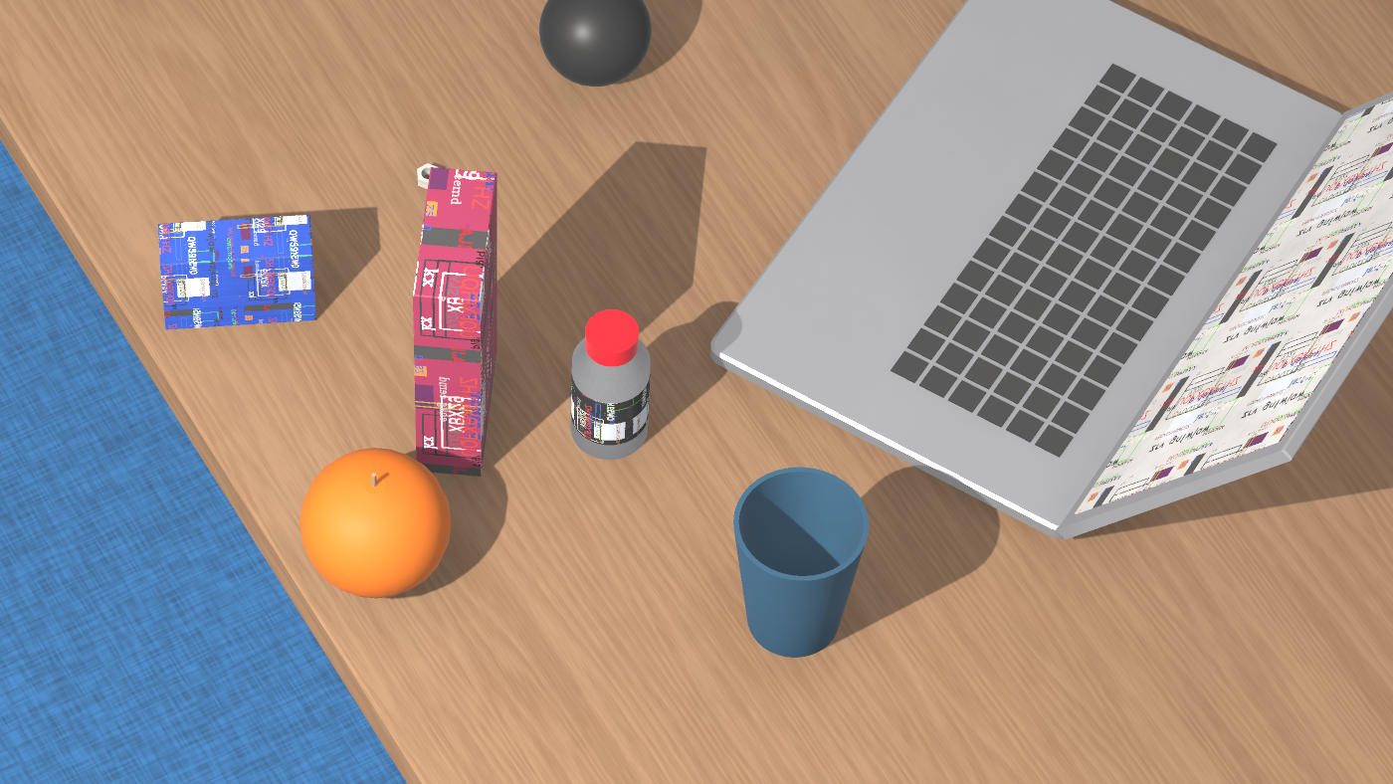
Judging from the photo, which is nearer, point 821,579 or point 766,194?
point 821,579

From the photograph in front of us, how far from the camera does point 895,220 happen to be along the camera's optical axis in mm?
3296

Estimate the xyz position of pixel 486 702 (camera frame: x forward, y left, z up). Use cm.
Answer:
(311.7, 11.6, -17.2)

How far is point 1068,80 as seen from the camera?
3358 mm

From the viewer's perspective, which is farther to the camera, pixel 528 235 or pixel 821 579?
pixel 528 235

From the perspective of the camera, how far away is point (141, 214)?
3298 mm

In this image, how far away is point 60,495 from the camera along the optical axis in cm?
425.1

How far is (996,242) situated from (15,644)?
114.9cm

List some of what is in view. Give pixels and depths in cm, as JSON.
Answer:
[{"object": "laptop", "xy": [1082, 267], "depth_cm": 328.0}, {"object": "box", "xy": [455, 320], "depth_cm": 307.6}]

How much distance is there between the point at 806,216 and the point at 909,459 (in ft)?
0.58

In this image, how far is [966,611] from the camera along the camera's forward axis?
316.0cm

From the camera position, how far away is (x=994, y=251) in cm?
328.5

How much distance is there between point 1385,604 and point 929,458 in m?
0.27

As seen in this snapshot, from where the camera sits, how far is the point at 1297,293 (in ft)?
10.39

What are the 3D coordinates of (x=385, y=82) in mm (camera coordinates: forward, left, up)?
(3358, 185, 184)

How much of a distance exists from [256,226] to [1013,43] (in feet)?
1.58

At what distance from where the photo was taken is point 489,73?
336.4 centimetres
